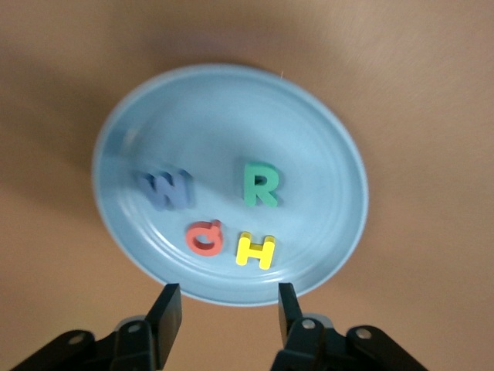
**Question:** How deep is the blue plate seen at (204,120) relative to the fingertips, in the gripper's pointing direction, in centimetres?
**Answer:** ~5.7 cm.

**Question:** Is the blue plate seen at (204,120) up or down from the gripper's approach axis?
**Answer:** Up.

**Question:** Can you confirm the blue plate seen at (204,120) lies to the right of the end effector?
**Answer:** Nope.

